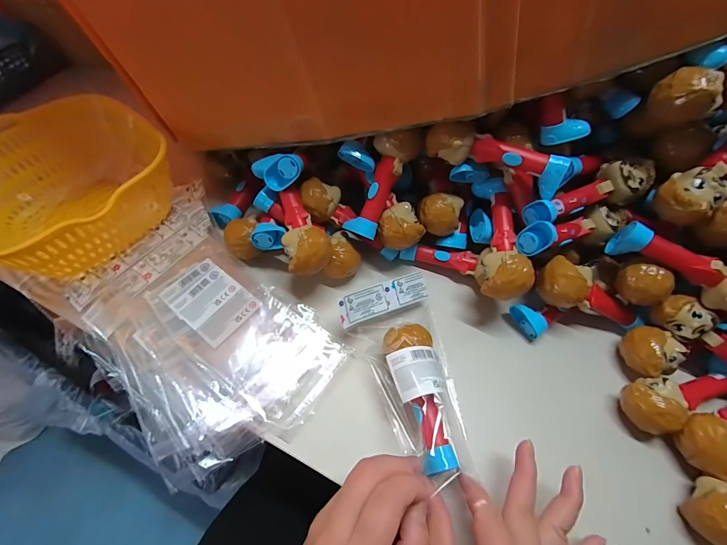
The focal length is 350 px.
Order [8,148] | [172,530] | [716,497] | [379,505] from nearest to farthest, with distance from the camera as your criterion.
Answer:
[379,505]
[716,497]
[8,148]
[172,530]

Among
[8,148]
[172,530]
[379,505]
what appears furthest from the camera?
[172,530]

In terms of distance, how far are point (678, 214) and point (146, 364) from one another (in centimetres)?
48.3

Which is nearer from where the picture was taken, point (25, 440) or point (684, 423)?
point (684, 423)

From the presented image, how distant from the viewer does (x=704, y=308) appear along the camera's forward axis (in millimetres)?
313

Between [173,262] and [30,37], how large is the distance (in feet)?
1.429

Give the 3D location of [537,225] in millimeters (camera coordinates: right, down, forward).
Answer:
(152, -41, 307)

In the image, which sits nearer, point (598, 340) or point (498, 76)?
point (498, 76)

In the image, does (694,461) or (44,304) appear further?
(44,304)

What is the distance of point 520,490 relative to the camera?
0.251 metres

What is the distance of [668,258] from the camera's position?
1.028ft

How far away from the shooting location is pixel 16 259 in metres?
0.278

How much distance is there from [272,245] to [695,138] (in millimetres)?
402

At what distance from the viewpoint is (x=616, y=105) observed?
316 millimetres

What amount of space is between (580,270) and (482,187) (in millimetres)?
122

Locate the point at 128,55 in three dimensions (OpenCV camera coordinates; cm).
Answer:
(-21.3, -19.7, 31.9)

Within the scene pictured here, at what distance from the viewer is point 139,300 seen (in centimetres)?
34.4

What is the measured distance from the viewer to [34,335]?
2.122ft

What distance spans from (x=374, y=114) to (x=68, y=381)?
693 millimetres

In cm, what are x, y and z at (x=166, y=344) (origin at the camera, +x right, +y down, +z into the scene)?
(-18.4, 6.8, 32.9)

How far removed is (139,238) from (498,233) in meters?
0.374

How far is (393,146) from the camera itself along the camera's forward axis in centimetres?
32.8

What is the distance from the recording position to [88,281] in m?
0.354
